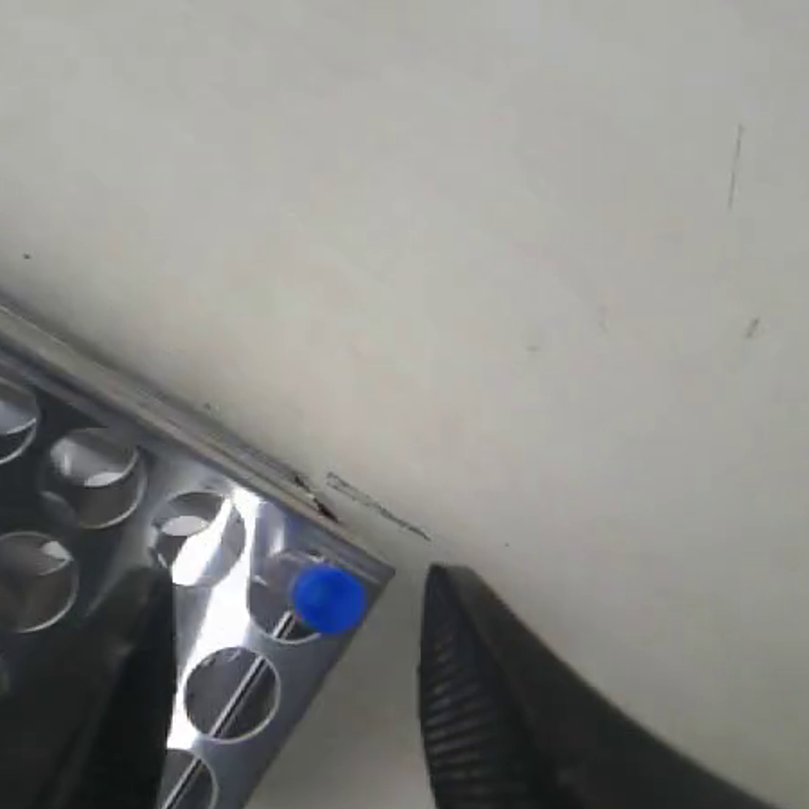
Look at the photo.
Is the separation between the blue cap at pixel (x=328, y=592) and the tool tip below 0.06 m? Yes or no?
Yes.
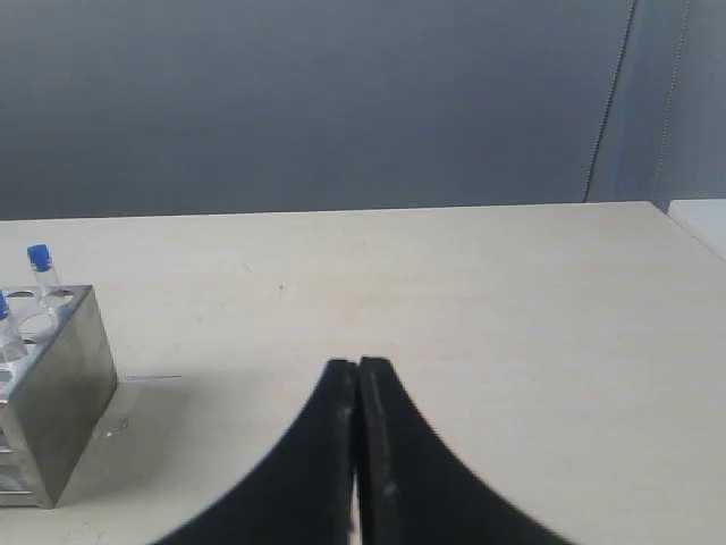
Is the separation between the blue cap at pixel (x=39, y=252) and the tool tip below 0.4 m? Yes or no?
Yes.
